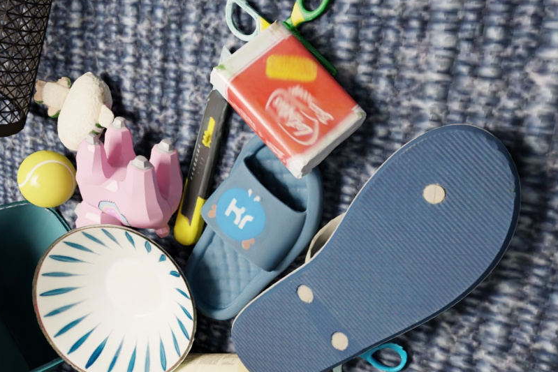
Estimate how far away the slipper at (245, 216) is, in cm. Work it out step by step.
Edges: (316, 169), (213, 319)
Real size across the view ≈ 17.0 cm
Apparent size = √((316 − 213)² + (319 − 169)²) = 182 px
Focal length ≈ 640 px
Distance from the camera = focal length × real size ÷ apparent size = 640 × 17.0 ÷ 182 = 59.8 cm
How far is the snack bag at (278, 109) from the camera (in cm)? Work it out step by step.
Edges: (239, 49), (332, 151)
Real size across the view ≈ 11.5 cm
Apparent size = √((332 − 239)² + (151 − 49)²) = 138 px
Distance from the camera = focal length × real size ÷ apparent size = 640 × 11.5 ÷ 138 = 53.3 cm
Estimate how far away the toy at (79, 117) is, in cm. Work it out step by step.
Edges: (36, 82), (78, 148)
Real size across the view ≈ 8.4 cm
Apparent size = √((78 − 36)² + (148 − 82)²) = 78 px
Distance from the camera = focal length × real size ÷ apparent size = 640 × 8.4 ÷ 78 = 68.9 cm
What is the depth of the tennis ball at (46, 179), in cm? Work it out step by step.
Edges: (17, 180), (75, 180)
Real size across the view ≈ 6.7 cm
Apparent size = 75 − 17 = 58 px
Distance from the camera = focal length × real size ÷ apparent size = 640 × 6.7 ÷ 58 = 73.9 cm
